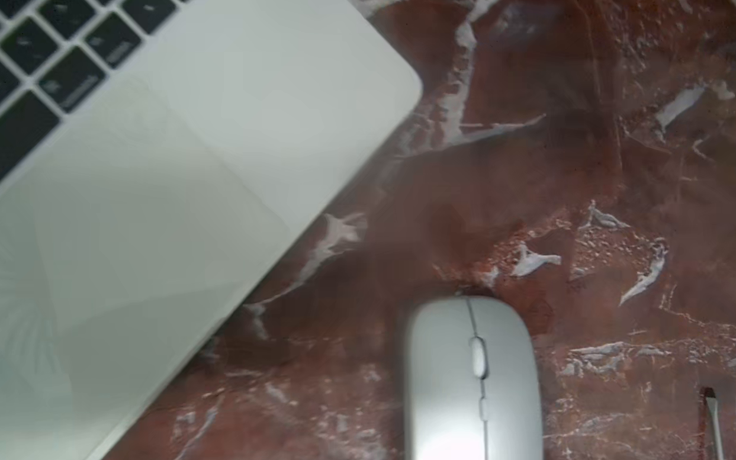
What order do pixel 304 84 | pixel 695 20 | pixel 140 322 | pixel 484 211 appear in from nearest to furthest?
pixel 140 322
pixel 304 84
pixel 484 211
pixel 695 20

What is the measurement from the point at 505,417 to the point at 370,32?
0.160 meters

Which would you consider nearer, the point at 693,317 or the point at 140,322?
the point at 140,322

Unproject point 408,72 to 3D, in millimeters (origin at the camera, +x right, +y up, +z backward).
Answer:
(17, 63, -182)

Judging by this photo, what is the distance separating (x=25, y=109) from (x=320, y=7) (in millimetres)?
122

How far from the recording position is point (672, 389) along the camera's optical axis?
8.00 inches

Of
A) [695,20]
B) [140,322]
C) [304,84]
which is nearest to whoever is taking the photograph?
[140,322]

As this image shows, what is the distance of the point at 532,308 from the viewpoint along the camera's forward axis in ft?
0.631

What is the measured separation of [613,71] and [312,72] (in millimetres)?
153

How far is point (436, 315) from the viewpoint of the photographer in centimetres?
16.6

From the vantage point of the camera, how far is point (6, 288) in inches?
5.34

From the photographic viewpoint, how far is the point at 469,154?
7.67 inches

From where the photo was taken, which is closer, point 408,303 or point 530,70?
point 408,303

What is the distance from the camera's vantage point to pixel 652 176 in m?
0.216

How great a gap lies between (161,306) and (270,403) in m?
0.057

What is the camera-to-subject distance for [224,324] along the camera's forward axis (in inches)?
6.23

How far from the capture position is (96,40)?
0.155m

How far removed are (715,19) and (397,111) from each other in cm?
18.8

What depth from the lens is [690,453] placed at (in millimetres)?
201

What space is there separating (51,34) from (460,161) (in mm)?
175

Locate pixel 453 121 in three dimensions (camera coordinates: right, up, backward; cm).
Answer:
(3.9, 4.7, -19.5)

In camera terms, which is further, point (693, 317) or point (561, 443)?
point (693, 317)

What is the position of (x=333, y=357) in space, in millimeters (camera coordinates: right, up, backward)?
(-15, -52, -167)
